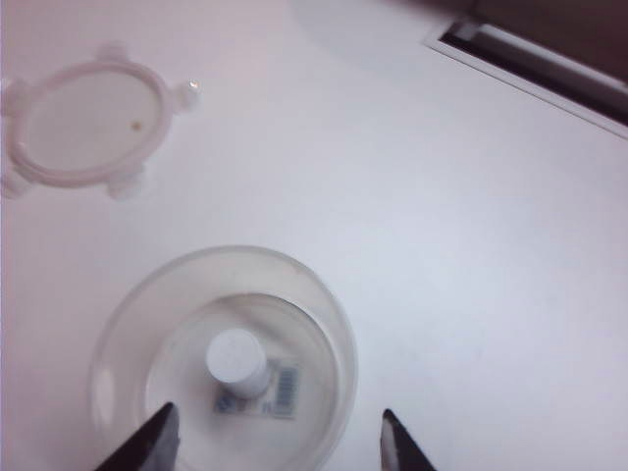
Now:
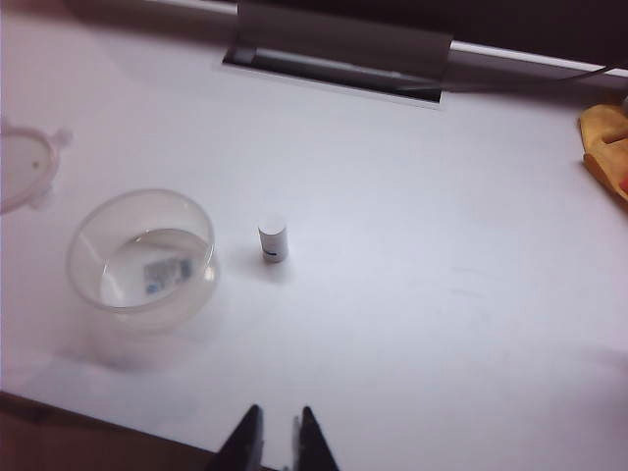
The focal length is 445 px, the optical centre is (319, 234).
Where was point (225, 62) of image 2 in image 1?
[442, 38]
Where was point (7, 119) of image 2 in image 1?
[126, 49]
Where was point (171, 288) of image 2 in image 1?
[253, 421]
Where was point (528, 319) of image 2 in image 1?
out of view
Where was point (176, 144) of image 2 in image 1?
[333, 154]
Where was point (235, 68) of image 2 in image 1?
[451, 49]
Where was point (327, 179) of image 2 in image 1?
[571, 300]
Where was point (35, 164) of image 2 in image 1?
[136, 125]
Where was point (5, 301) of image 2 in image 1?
[20, 335]
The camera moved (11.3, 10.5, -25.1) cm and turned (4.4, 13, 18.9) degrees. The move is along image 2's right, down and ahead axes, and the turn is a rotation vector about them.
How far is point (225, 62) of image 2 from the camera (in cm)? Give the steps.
In image 1: (442, 38)
Lens distortion: small
Without the rotation = (442, 38) rotated by (-4.4, -13, -18.9) degrees = (277, 69)
Shift in x = 277 - 225 = 52 px
Pixels from centre = 277 - 319 = -42 px
Depth = (focal length * move right - pixels from centre * move ahead) / shift = (445 * 11.3 - (-42) * (-25.1)) / 52 = (5028.5 - 1054.2) / 52 = 3974.3 / 52 = 76.4 cm
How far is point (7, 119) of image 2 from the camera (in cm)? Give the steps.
In image 1: (126, 49)
Lens distortion: small
Without the rotation = (126, 49) rotated by (-4.4, -13, -18.9) degrees = (-55, 161)
Shift in x = -55 - 7 = -62 px
Pixels from centre = -55 - 319 = -374 px
Depth = (focal length * move right - pixels from centre * move ahead) / shift = (445 * 11.3 - (-374) * (-25.1)) / (-62) = (5028.5 - 9387.4) / (-62) = -4358.9 / (-62) = 70.3 cm
